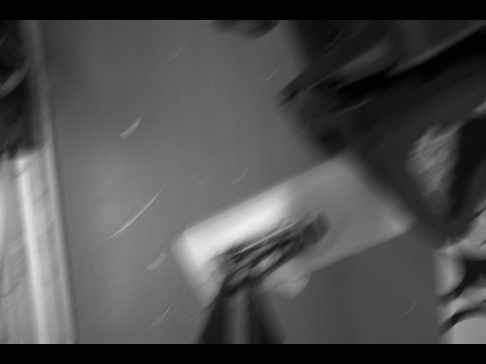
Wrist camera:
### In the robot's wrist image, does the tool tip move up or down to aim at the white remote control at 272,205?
Up

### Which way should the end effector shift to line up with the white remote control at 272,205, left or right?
Right

